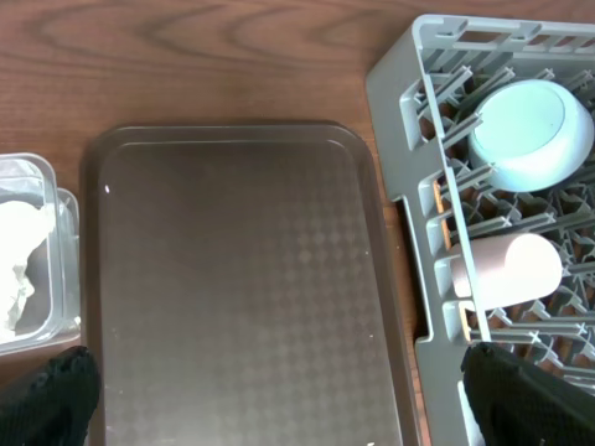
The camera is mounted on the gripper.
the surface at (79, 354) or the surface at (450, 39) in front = the surface at (79, 354)
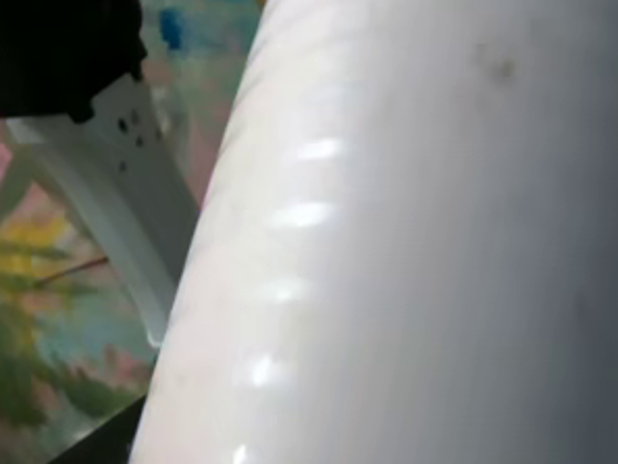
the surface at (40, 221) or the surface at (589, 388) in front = the surface at (589, 388)
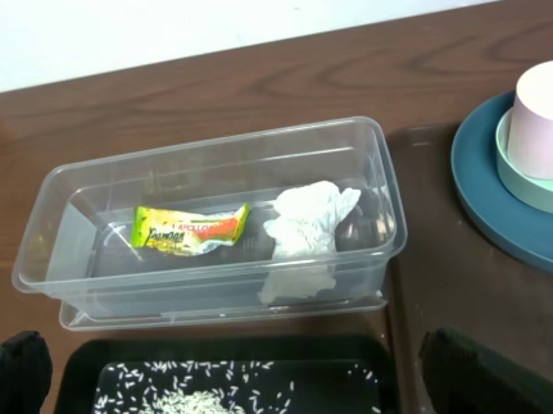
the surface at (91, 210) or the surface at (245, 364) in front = the surface at (245, 364)
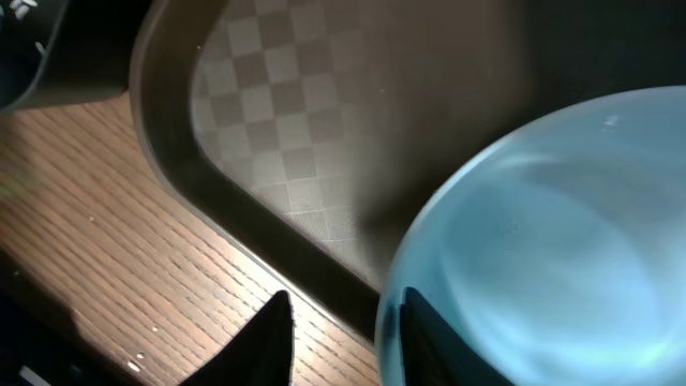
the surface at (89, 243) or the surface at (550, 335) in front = the surface at (550, 335)
